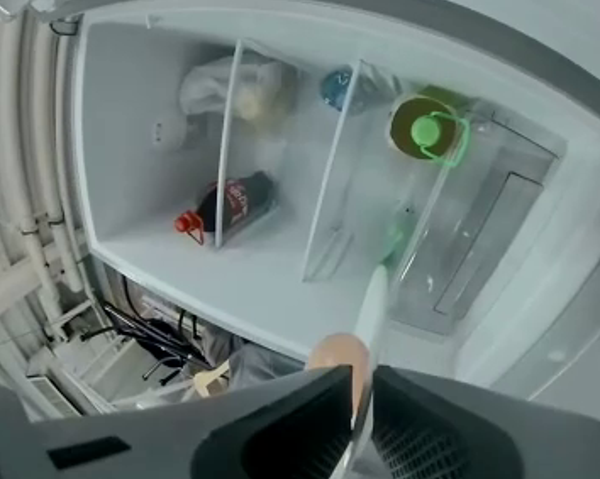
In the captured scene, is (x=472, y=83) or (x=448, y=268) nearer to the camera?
(x=472, y=83)

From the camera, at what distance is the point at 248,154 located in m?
0.74

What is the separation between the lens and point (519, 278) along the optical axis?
252 mm

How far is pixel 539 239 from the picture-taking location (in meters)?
0.23

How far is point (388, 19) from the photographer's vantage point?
0.475 ft

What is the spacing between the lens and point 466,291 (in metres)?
0.35

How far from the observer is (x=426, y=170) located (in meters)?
0.54

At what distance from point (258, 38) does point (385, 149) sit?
1.256 ft

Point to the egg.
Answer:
(339, 359)

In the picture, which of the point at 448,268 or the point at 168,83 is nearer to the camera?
the point at 448,268

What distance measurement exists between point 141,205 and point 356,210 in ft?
1.74

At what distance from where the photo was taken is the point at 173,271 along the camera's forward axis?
1.566ft

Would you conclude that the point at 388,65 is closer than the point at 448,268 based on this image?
Yes

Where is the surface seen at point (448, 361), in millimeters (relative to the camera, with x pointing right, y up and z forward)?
(245, -212, 360)

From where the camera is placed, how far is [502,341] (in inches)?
9.70

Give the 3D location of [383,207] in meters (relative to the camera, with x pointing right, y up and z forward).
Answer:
(0.220, 0.088, 0.652)

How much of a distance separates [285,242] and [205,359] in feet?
1.60

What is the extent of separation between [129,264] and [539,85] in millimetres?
638
